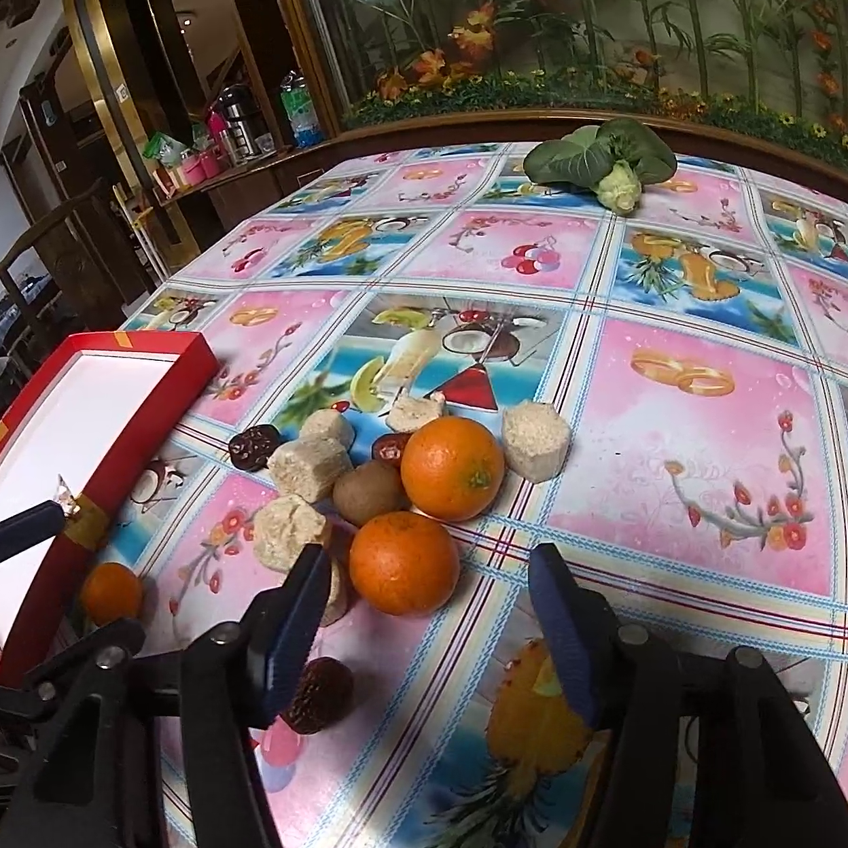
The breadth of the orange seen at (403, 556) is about 3.2 cm.
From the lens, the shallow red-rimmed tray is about 24.8 cm away.
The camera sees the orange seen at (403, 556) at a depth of 11.4 cm.
